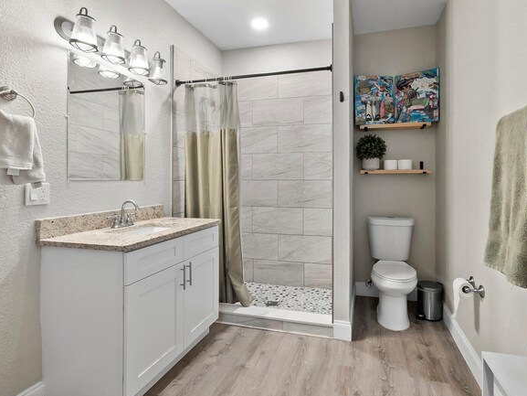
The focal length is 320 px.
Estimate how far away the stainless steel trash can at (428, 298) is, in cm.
266.2
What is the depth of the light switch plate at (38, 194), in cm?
162.8
